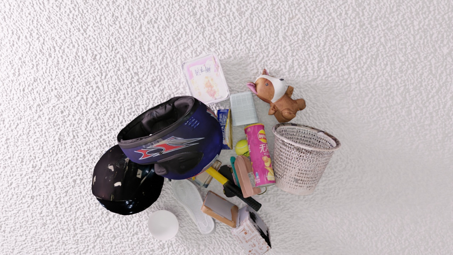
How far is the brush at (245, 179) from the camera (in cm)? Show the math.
Opposite edges: (238, 155), (253, 195)
Physical size across the line of sight ≈ 14.7 cm
Apparent size = √((253 - 238)² + (195 - 155)²) = 43 px
Focal length ≈ 320 px
Depth = focal length × physical size / apparent size = 320 × 14.7 / 43 = 109.4 cm
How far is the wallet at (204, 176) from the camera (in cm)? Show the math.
Opposite edges: (193, 183), (221, 163)
Physical size across the line of sight ≈ 13.0 cm
Apparent size = √((221 - 193)² + (183 - 163)²) = 34 px
Depth = focal length × physical size / apparent size = 320 × 13.0 / 34 = 122.4 cm
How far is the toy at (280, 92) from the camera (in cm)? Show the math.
Opposite edges: (259, 76), (295, 117)
Physical size across the line of sight ≈ 18.8 cm
Apparent size = √((295 - 259)² + (117 - 76)²) = 55 px
Depth = focal length × physical size / apparent size = 320 × 18.8 / 55 = 109.4 cm
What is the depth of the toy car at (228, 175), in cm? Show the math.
Opposite edges: (223, 165), (231, 197)
Physical size across the line of sight ≈ 12.2 cm
Apparent size = √((231 - 223)² + (197 - 165)²) = 33 px
Depth = focal length × physical size / apparent size = 320 × 12.2 / 33 = 118.3 cm
